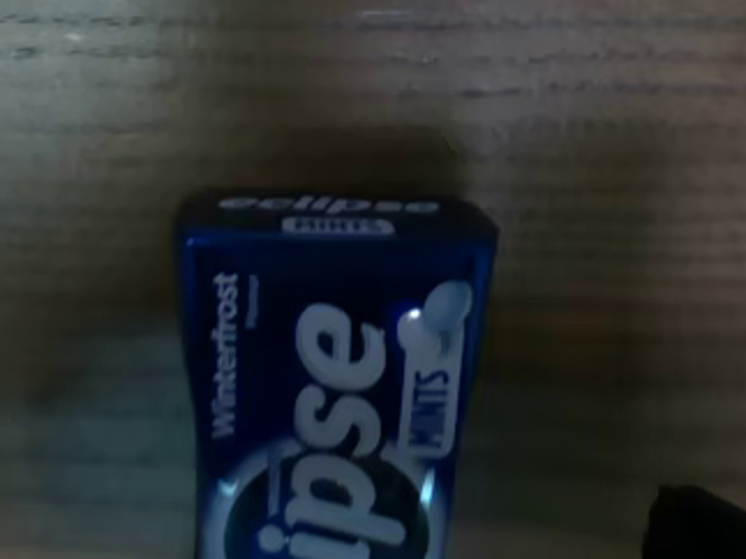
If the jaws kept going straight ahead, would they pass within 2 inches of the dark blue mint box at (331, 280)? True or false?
true
